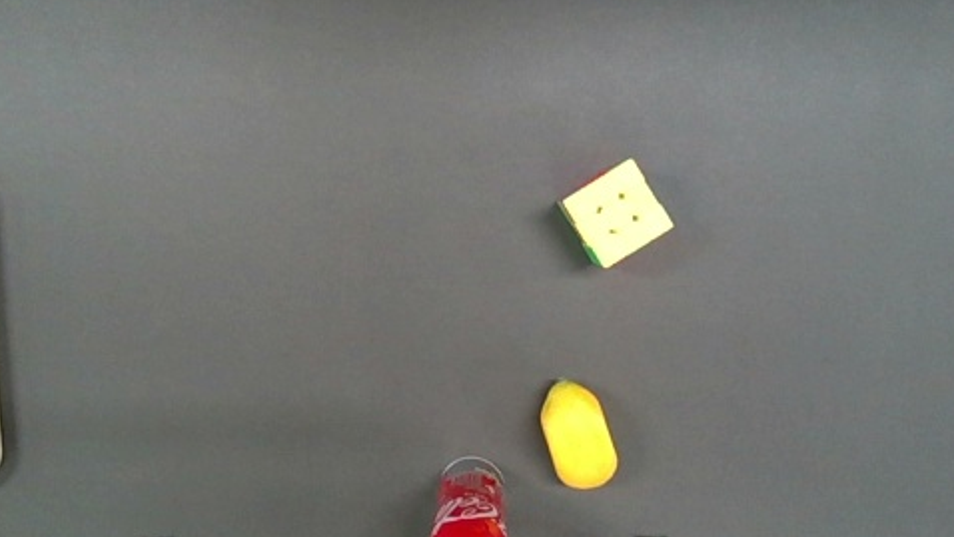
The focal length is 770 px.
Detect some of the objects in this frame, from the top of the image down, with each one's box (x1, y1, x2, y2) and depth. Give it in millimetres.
yellow sponge block: [559, 160, 673, 268]; 533 mm
yellow plastic object: [541, 379, 619, 489]; 561 mm

